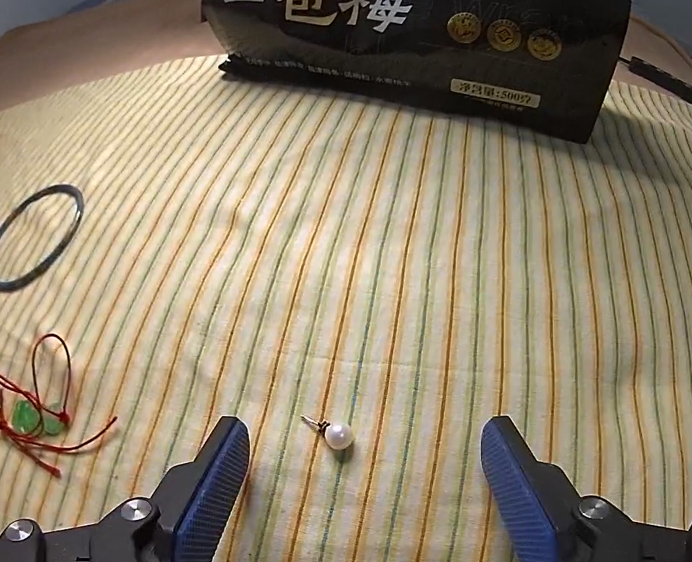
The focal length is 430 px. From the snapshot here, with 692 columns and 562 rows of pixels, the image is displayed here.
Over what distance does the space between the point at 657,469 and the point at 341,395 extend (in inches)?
4.47

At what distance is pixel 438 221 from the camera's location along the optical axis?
0.564ft

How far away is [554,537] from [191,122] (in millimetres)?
252

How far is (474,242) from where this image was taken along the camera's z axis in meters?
0.164

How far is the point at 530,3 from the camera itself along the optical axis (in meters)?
0.160

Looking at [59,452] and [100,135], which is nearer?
[59,452]

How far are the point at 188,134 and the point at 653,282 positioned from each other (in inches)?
9.58

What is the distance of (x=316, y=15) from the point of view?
0.668 ft

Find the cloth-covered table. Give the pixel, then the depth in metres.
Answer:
(444, 301), 0.151 metres

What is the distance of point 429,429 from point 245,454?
56 millimetres

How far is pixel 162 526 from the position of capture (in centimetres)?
6.9

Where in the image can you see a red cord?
[37, 419]

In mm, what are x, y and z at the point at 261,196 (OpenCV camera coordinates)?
(-37, -37, 186)

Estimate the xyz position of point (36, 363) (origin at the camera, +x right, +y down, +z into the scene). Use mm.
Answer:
(-131, 32, 146)

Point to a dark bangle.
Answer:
(34,245)

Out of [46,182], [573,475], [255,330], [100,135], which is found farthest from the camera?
[100,135]

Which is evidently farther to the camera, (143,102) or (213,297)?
(143,102)

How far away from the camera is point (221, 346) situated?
0.146 metres

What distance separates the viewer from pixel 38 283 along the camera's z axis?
16.9cm

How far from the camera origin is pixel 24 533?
0.059 m
